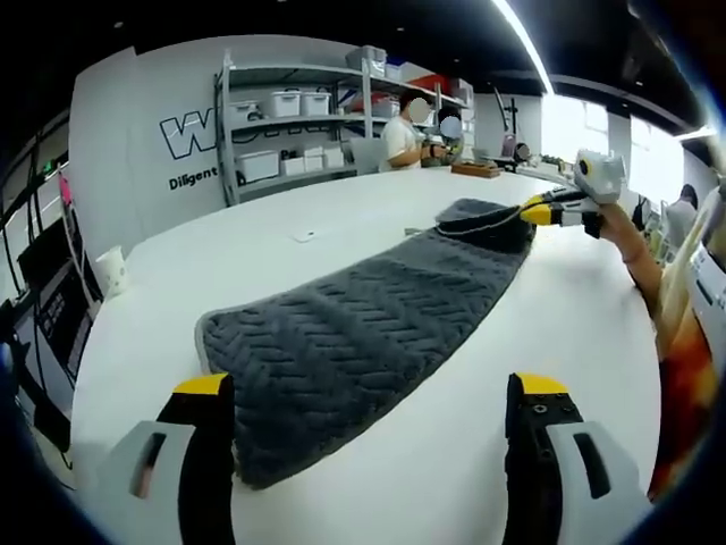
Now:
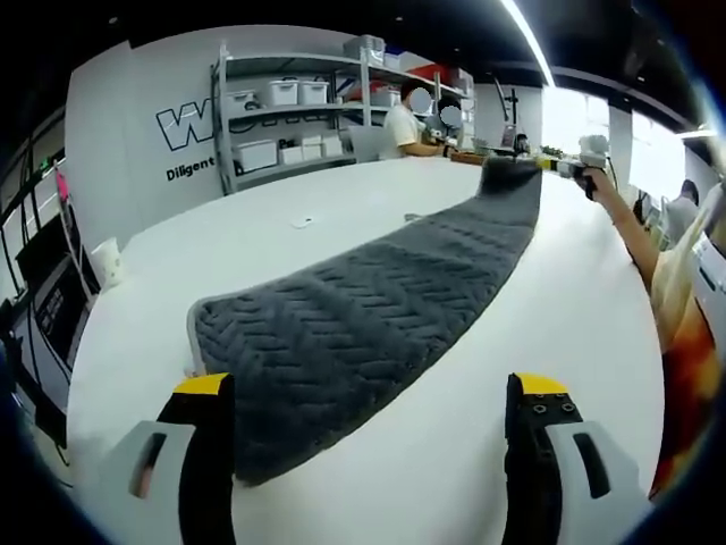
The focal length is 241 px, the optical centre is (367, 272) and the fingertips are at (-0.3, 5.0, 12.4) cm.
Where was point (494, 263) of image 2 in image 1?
[491, 277]
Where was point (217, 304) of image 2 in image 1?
[223, 316]
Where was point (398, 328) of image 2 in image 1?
[397, 341]
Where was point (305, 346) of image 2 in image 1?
[309, 359]
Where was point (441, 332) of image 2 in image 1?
[438, 345]
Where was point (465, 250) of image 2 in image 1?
[463, 264]
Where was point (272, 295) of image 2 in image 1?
[277, 309]
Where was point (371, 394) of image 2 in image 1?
[372, 404]
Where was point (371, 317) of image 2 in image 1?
[371, 331]
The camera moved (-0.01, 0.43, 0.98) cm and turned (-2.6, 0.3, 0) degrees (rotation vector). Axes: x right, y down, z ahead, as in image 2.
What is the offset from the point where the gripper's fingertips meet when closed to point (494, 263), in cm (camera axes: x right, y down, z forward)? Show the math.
Same point in image 1: (491, 277)
Lens distortion: small
With the camera's turn undone = (491, 277) rotated by (2.6, -0.3, 0) degrees = (489, 266)
Parallax in x = 489 - 494 = -5 px, too small to triangulate
Estimated depth ~ 25.8 cm
Right of the camera ~ 15.0 cm
Down from the camera ~ -1.0 cm
Offset = (right, down, depth) - fingertips = (15.0, -1.0, 25.8) - (-0.3, 5.0, 12.4) = (15.3, -6.0, 13.4) cm
Would closing now pinch that exact spot? no
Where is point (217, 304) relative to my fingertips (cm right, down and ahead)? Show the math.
Same point in image 1: (223, 316)
Lens distortion: too large to triangulate
Estimated depth ~ 19.3 cm
Right of the camera ~ -14.1 cm
Down from the camera ~ 3.0 cm
Offset = (right, down, depth) - fingertips = (-14.1, 3.0, 19.3) - (-0.3, 5.0, 12.4) = (-13.8, -2.0, 6.9) cm
Would closing now pinch that exact spot? no
